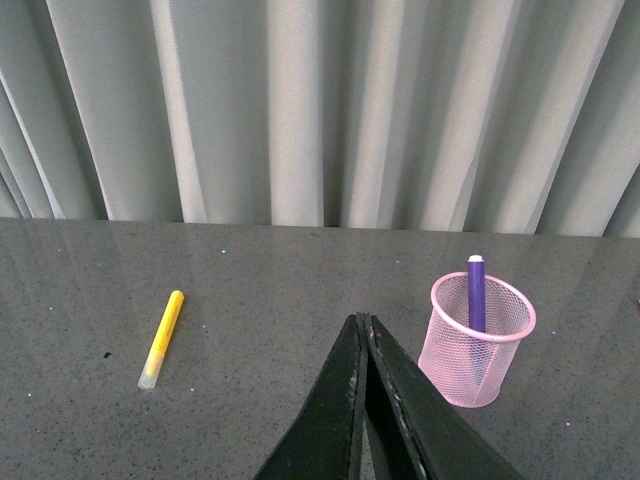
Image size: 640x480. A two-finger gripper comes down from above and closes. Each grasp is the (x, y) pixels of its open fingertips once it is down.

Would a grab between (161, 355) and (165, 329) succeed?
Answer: No

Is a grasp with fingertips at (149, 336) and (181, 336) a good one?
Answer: Yes

